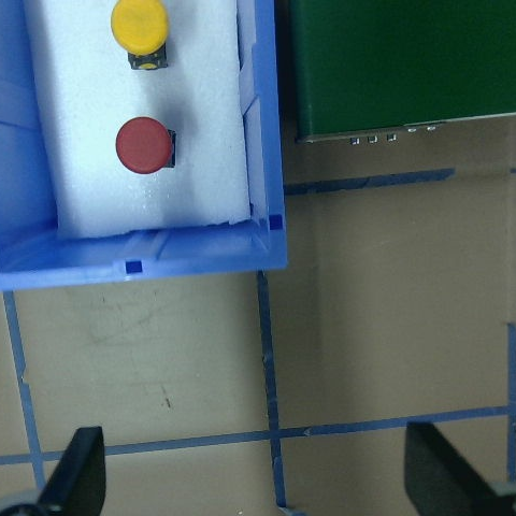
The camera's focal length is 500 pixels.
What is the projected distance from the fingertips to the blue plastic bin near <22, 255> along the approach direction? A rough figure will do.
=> Something like 8in.
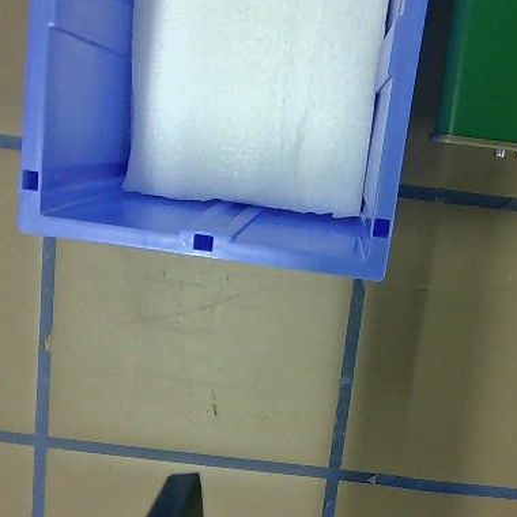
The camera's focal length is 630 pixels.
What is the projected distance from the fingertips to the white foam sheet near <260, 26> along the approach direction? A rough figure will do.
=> Something like 11in.
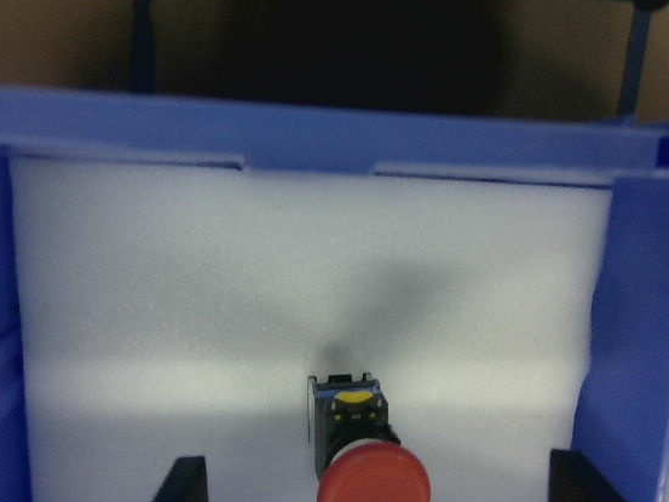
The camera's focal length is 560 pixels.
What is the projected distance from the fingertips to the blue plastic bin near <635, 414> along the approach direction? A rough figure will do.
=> Something like 3in.
